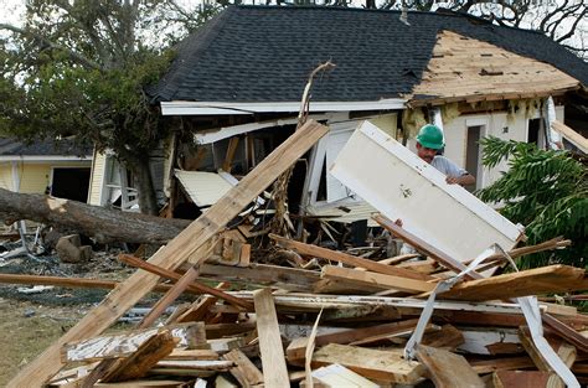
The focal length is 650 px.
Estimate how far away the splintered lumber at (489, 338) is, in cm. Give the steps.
Endpoints: (463, 341), (520, 342)
Real size: about 24.1 cm
Size in pixels = sqrt((520 - 463)^2 + (342 - 341)^2) = 57 px
Depth = focal length * real size / size in pixels = 650 * 24.1 / 57 = 274.8 cm
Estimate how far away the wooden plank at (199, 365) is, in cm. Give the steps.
Endpoints: (155, 365), (233, 365)
Real size: about 32.5 cm
Size in pixels = 233 - 155 = 78 px
Depth = focal length * real size / size in pixels = 650 * 32.5 / 78 = 270.8 cm
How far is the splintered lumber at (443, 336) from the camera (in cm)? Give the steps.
Endpoints: (424, 334), (464, 341)
Real size: about 17.4 cm
Size in pixels = sqrt((464 - 424)^2 + (341 - 334)^2) = 41 px
Depth = focal length * real size / size in pixels = 650 * 17.4 / 41 = 275.9 cm
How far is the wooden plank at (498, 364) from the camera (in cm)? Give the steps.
Endpoints: (472, 368), (532, 361)
Real size: about 24.3 cm
Size in pixels = sqrt((532 - 472)^2 + (368 - 361)^2) = 60 px
Depth = focal length * real size / size in pixels = 650 * 24.3 / 60 = 263.2 cm
